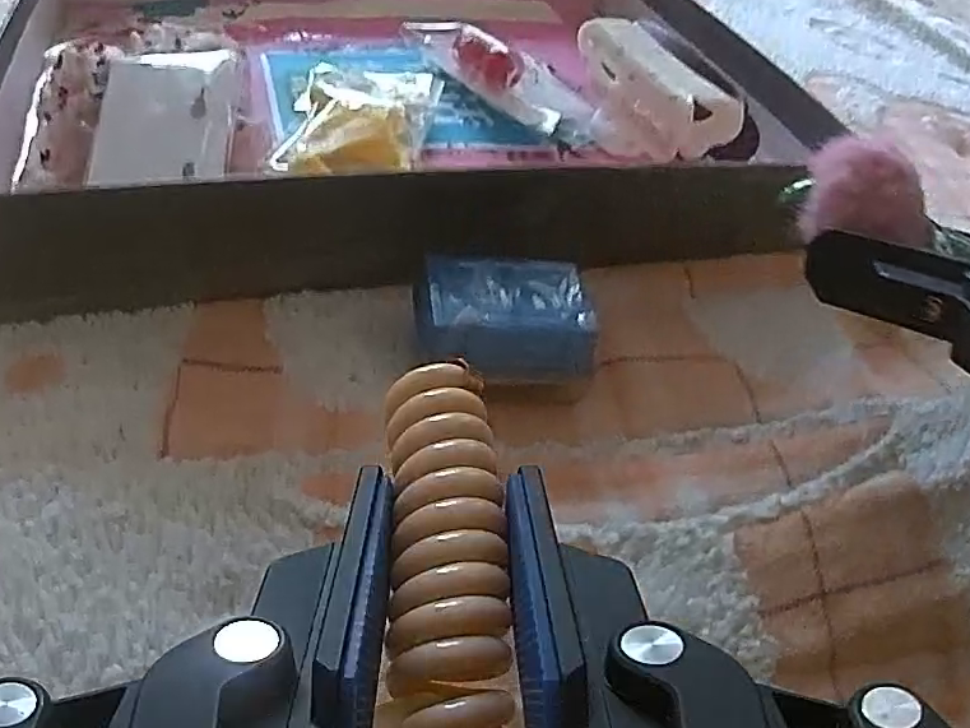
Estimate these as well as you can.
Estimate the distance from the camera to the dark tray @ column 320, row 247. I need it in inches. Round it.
8
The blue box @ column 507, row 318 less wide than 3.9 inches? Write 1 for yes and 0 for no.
1
